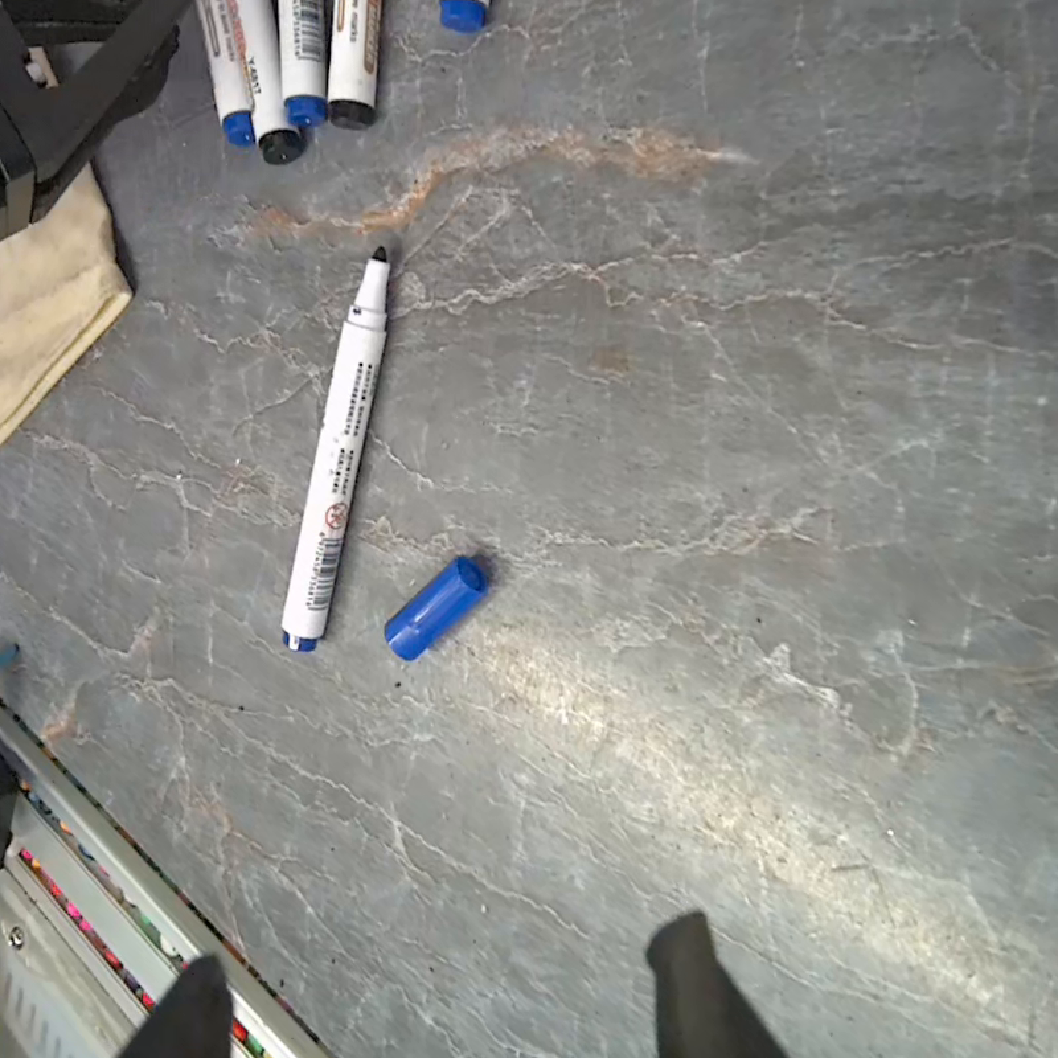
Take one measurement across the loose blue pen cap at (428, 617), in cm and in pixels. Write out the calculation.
Real size ~ 3.9 cm
Edge pixels: (393, 651), (491, 558)
Apparent size = sqrt((491 - 393)**2 + (651 - 558)**2) = 135 px
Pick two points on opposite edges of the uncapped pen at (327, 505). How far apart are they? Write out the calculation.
Real size ~ 12.2 cm
Edge pixels: (298, 649), (381, 249)
Apparent size = sqrt((381 - 298)**2 + (649 - 249)**2) = 409 px
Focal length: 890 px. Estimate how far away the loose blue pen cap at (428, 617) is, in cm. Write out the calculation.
Depth = focal length * real size / apparent size = 890 * 3.9 / 135 = 25.7 cm
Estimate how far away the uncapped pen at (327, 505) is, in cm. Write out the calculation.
Depth = focal length * real size / apparent size = 890 * 12.2 / 409 = 26.5 cm
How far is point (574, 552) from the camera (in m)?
0.24
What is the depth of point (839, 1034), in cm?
21.3
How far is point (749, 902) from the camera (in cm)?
22.3
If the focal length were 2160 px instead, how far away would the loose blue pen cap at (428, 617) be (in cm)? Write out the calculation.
Depth = focal length * real size / apparent size = 2160 * 3.9 / 135 = 62.4 cm
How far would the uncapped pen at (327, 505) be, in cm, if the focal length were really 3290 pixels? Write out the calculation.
Depth = focal length * real size / apparent size = 3290 * 12.2 / 409 = 98.1 cm
